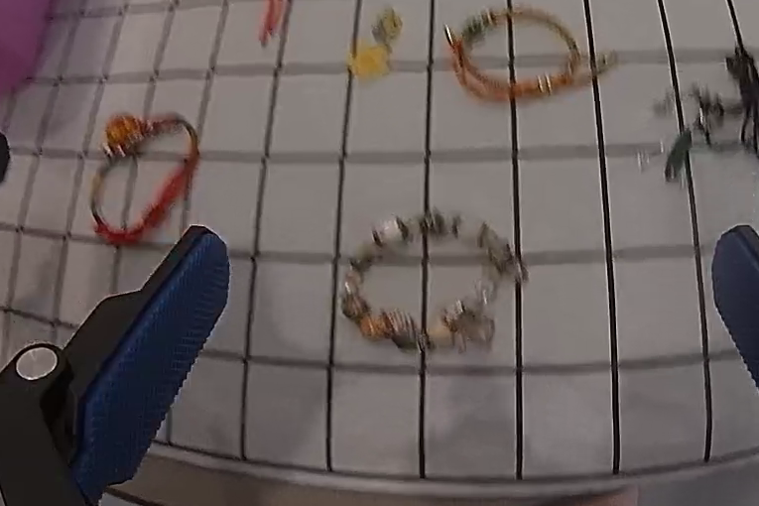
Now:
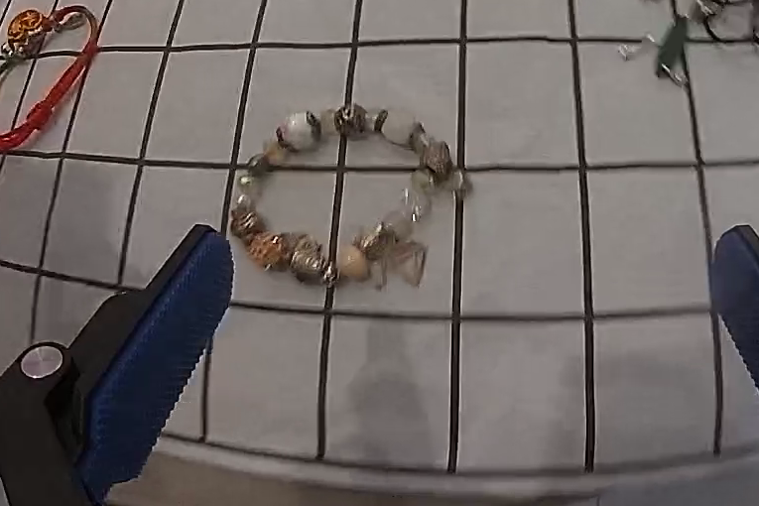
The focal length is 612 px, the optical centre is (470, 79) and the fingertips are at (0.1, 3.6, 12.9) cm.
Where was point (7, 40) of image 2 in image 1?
[106, 142]
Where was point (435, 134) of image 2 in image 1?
[498, 233]
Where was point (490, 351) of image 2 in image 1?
[545, 393]
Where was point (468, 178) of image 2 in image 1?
[524, 268]
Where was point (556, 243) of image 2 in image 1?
[591, 314]
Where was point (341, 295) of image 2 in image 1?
[432, 357]
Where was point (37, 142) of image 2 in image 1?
[152, 237]
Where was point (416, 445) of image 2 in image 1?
[492, 463]
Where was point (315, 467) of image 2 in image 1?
[416, 483]
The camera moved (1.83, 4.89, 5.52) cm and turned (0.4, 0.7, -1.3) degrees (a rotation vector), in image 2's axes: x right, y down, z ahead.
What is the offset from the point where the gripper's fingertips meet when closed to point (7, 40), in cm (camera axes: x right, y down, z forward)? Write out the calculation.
Match in image 1: (106, 142)
Lens distortion: too large to triangulate
Depth by eye ≈ 22.0 cm
Right of the camera ≈ -21.2 cm
Down from the camera ≈ -1.8 cm
From the fingertips = (right, down, depth) − fingertips = (-21.2, -1.8, 22.0) − (0.1, 3.6, 12.9) = (-21.3, -5.4, 9.1) cm
Between the fingers? no
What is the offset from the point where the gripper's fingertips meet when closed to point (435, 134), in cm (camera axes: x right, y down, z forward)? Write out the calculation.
Match in image 1: (498, 233)
Lens distortion: small
Without the rotation = (498, 233) rotated by (-0.4, -0.7, 1.3) degrees = (487, 238)
Disparity in y = 238 − 134 = 104 px
Pixels from centre = 238 − 79 = 159 px
Depth = (focal length × move down − pixels from centre × move ahead) / disparity = (612 × 4.89 − 159 × 5.52) / 104 = (2992.68 − 877.68) / 104 = 2115 / 104 = 20.3 cm
Right of the camera = (x − centre x) × depth / focal length = (435 − 470) × 20.3 / 612 = -1.2 cm
Down from the camera = (y − centre y) × depth / focal length = (134 − 79) × 20.3 / 612 = 1.8 cm
From the fingertips = (right, down, depth) − fingertips = (-1.2, 1.8, 20.3) − (0.1, 3.6, 12.9) = (-1.3, -1.8, 7.4) cm
Between the fingers? no
